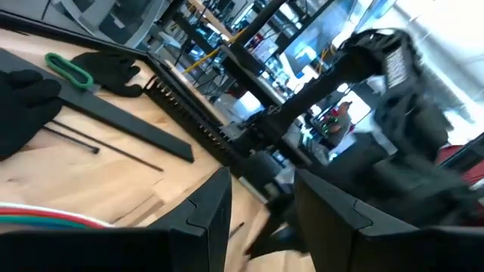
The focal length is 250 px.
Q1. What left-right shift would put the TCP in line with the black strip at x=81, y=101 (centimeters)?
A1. Left 25.4 cm

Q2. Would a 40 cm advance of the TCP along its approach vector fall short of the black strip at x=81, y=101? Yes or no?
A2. No

